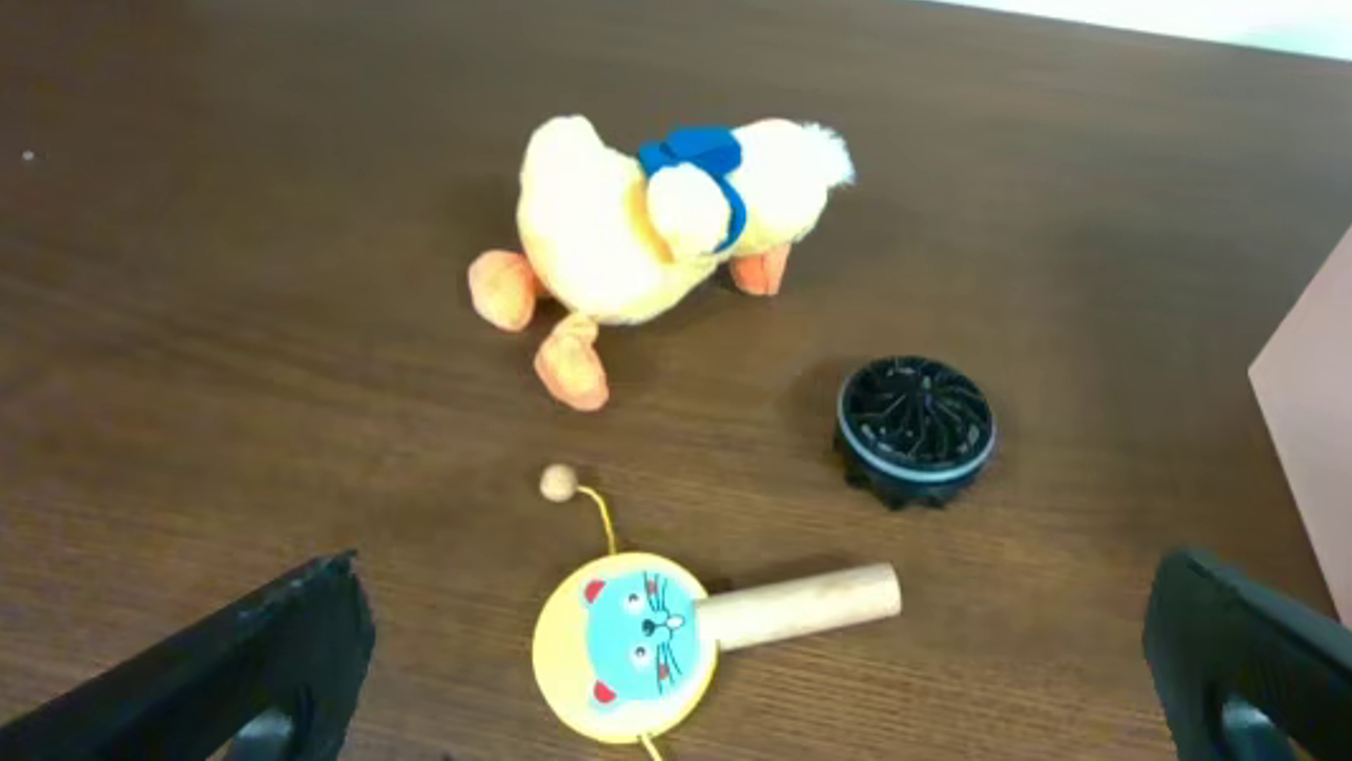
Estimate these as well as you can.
Q1. Trimming a strip off just one side edge, which side, left or right, would you crop to cut out the rattle but keep the black round wheel-like toy?
A1. left

Q2. If the black round wheel-like toy stays put and the rattle is nudged sideways toward it, is the rattle nudged right or left?
A2. right

Q3. If detections are sorted by top-left-origin y in descending order, which comes first, the rattle or the yellow plush duck?
A3. the rattle

